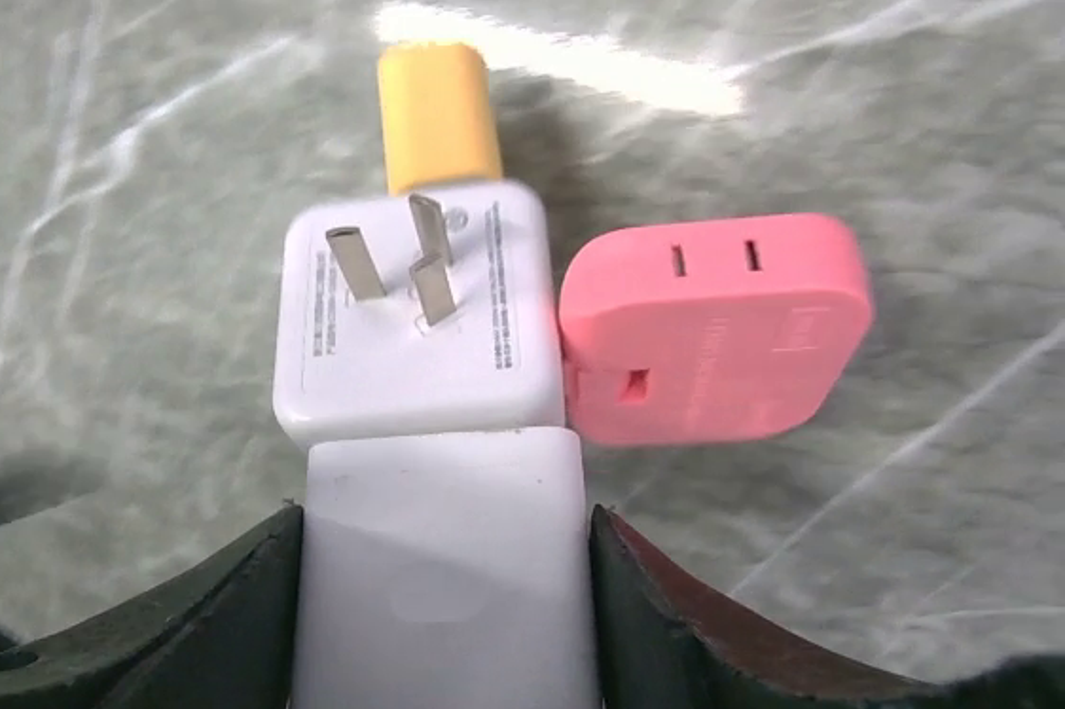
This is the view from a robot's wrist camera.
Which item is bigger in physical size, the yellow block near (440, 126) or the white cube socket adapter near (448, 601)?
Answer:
the white cube socket adapter
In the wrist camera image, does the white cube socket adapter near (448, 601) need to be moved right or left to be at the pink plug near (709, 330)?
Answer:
right
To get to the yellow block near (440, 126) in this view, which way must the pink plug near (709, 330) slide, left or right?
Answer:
left
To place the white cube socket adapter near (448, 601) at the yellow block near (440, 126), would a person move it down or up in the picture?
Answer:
up
